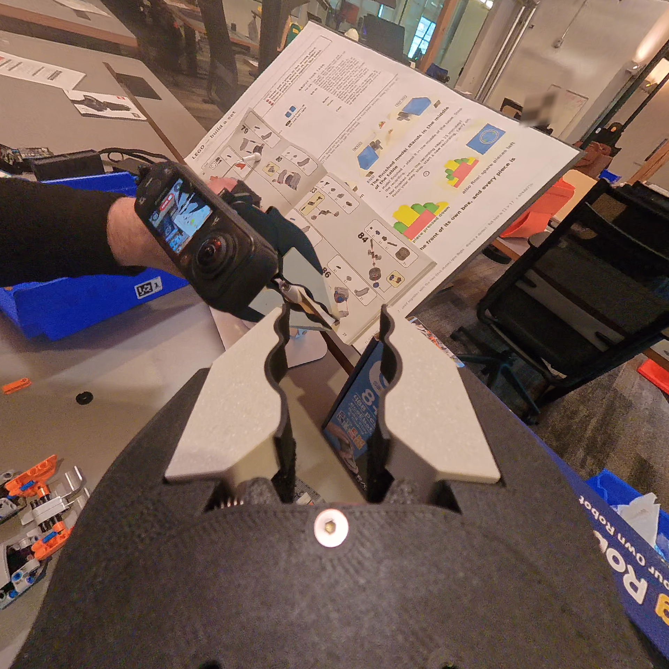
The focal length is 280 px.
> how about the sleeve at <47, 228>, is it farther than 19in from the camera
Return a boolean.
False
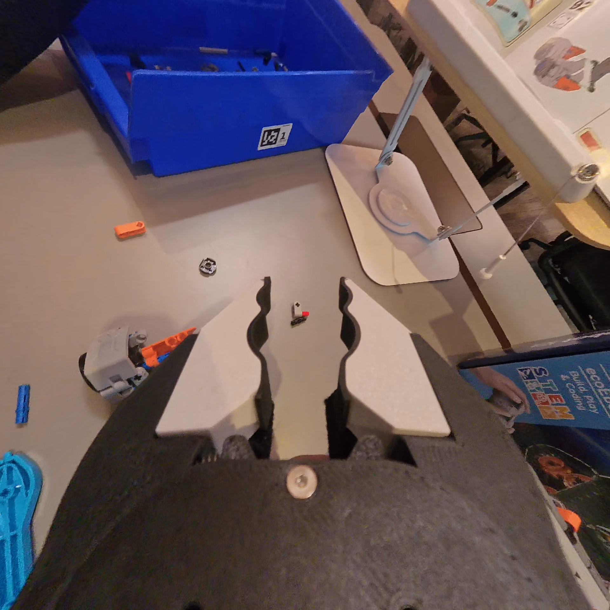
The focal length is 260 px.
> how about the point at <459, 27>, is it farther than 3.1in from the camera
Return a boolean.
True
